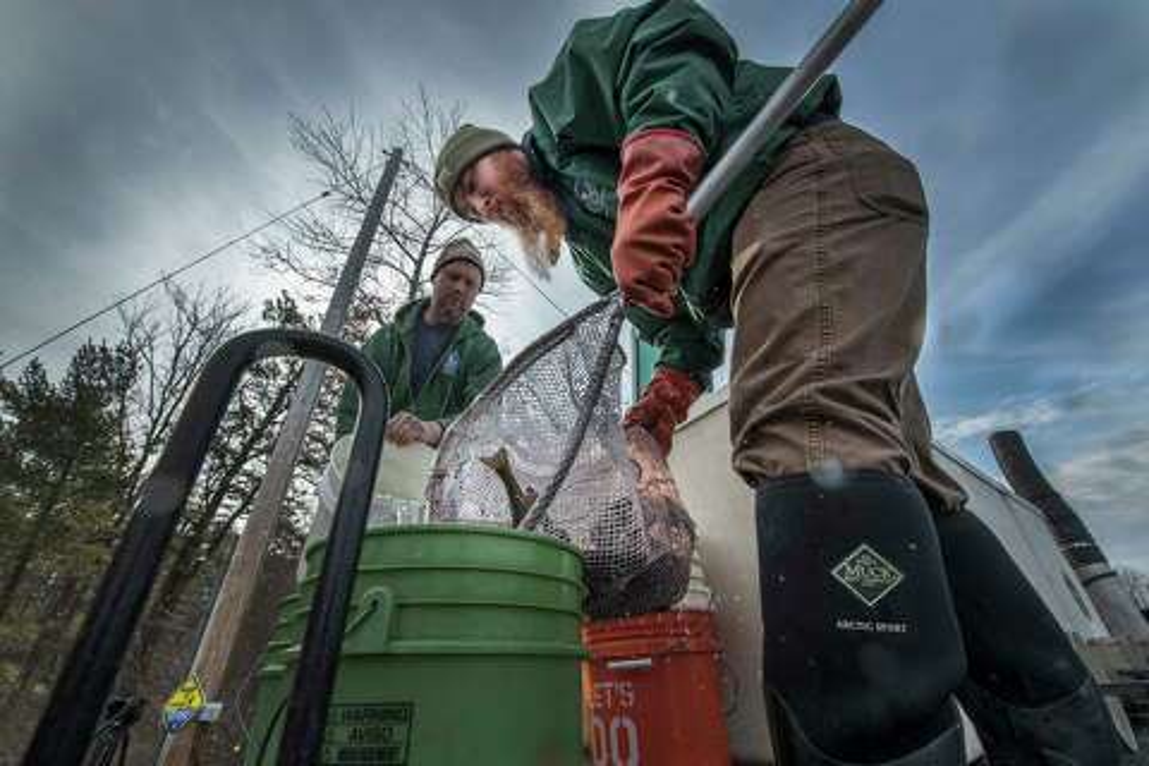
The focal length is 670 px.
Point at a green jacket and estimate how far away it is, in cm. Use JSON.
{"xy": [444, 377], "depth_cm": 246.0}
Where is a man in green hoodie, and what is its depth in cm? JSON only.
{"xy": [432, 353], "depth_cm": 252.2}
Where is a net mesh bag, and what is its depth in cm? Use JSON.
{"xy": [570, 467], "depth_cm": 108.6}
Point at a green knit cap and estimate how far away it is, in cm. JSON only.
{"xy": [465, 156], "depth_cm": 140.7}
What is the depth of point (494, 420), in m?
1.213
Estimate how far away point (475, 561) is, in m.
0.839
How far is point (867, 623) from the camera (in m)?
0.653
